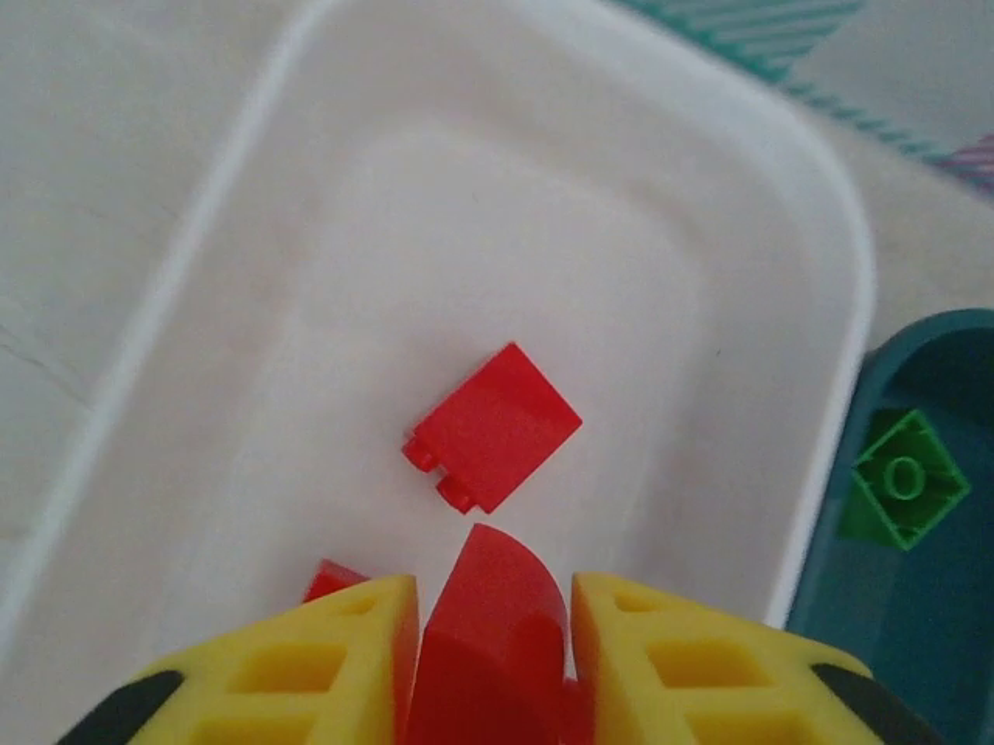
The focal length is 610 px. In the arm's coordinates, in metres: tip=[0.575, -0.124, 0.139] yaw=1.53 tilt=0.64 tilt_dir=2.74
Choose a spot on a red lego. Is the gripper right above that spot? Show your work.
Red lego: at (505, 419)
Going straight down, the gripper lands at: (466, 581)
Offset right in the image ≈ 0.024 m
Offset up in the image ≈ 0.033 m
Image right, in the arm's axes = (cos(yaw), sin(yaw)) = (cos(1.53), sin(1.53)) = (0.041, 0.999)
Image up, in the arm's axes = (-sin(yaw), cos(yaw)) = (-0.999, 0.041)
Move = offset right * image right + offset up * image up = 0.024 * (0.041, 0.999) + 0.033 * (-0.999, 0.041) = (-0.032, 0.025) m
Goal = tip + move = (0.575, -0.124) + (-0.032, 0.025) = (0.543, -0.099) m
Length of the move = sqrt((-0.032)^2 + 0.025^2) = 0.041 m
Lined up (within 0.02 m)? 0.041 >= 0.02, so no
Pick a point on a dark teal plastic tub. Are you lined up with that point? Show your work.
Dark teal plastic tub: at (912, 612)
Going straight down, the gripper lands at: (466, 581)
Offset right in the image ≈ 0.196 m
Offset up in the image ≈ -0.038 m
Image right, in the arm's axes = (cos(yaw), sin(yaw)) = (cos(1.53), sin(1.53)) = (0.041, 0.999)
Image up, in the arm's axes = (-sin(yaw), cos(yaw)) = (-0.999, 0.041)
Move = offset right * image right + offset up * image up = 0.196 * (0.041, 0.999) + (-0.038) * (-0.999, 0.041) = (0.046, 0.194) m
Goal = tip + move = (0.575, -0.124) + (0.046, 0.194) = (0.621, 0.070) m
Length of the move = sqrt(0.046^2 + 0.194^2) = 0.199 m
Lined up (within 0.02 m)? 0.199 >= 0.02, so no
